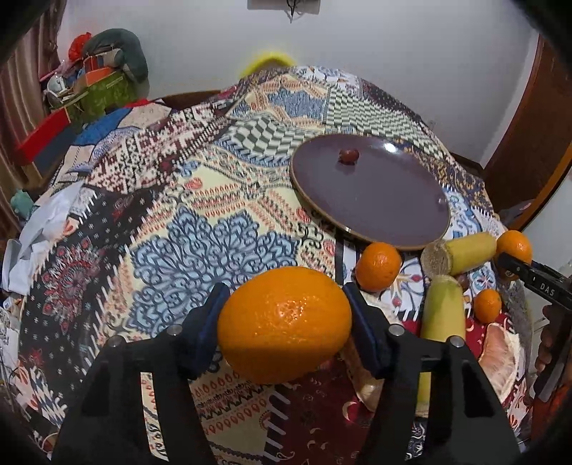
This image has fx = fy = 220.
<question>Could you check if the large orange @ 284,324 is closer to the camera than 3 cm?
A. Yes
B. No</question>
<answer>B</answer>
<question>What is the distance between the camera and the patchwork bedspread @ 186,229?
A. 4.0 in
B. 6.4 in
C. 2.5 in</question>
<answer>B</answer>
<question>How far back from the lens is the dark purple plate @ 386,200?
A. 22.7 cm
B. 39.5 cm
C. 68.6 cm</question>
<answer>A</answer>
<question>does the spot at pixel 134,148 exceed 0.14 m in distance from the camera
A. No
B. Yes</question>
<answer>B</answer>
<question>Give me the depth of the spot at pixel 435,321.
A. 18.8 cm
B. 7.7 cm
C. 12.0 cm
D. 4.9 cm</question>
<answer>C</answer>
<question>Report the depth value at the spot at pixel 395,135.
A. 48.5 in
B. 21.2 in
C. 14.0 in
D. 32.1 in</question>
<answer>C</answer>
